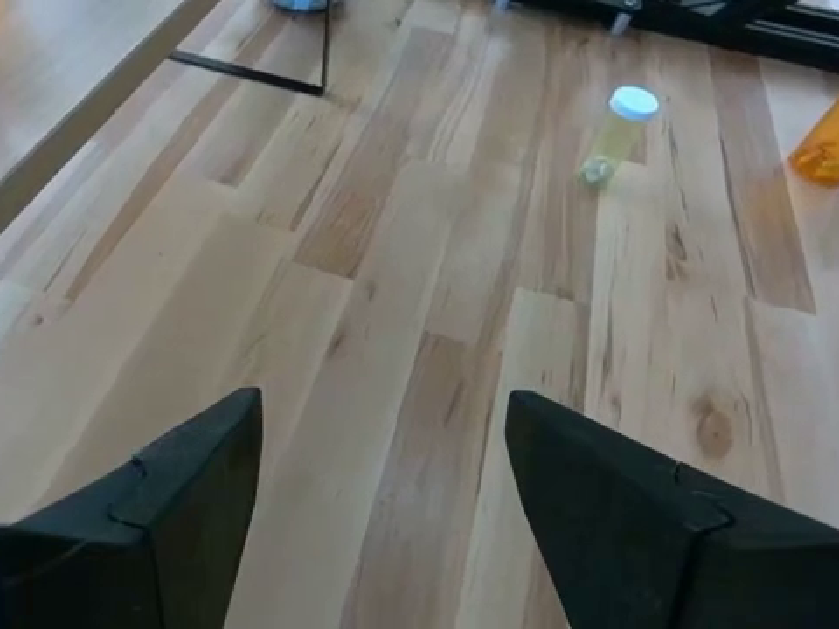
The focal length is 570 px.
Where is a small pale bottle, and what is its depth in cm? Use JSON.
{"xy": [633, 103], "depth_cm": 33.3}
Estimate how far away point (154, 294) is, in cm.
30.1
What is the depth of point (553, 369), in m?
0.293
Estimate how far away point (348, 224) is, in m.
0.341
